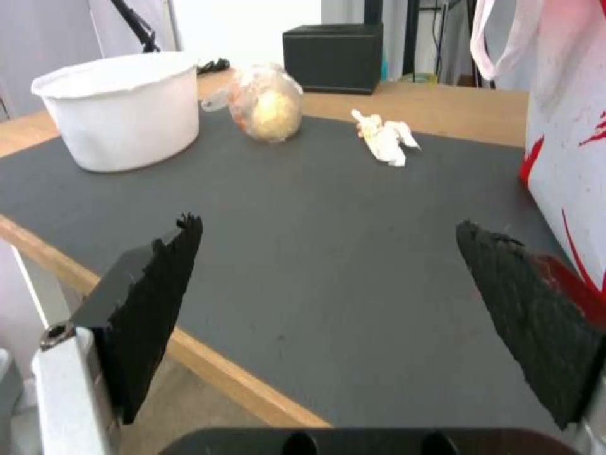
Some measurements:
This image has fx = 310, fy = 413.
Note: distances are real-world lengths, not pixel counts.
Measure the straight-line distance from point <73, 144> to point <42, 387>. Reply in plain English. Roughly 479 mm in a straight line.
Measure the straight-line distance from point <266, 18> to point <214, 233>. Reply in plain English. Roughly 700 mm in a straight line.
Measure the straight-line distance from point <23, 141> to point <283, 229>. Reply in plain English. Roughly 597 mm in a straight line.
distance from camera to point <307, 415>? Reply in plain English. Close to 191 mm.
